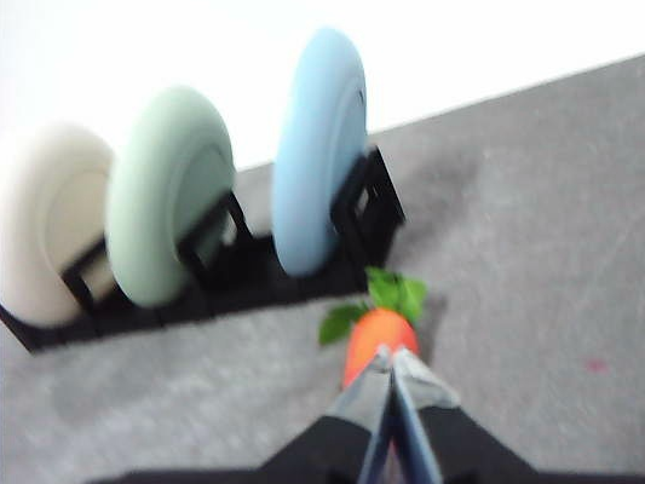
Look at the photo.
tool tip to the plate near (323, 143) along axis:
27 cm
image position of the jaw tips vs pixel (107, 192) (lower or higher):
lower
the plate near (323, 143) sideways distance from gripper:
left by 5 cm
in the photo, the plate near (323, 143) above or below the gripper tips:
above
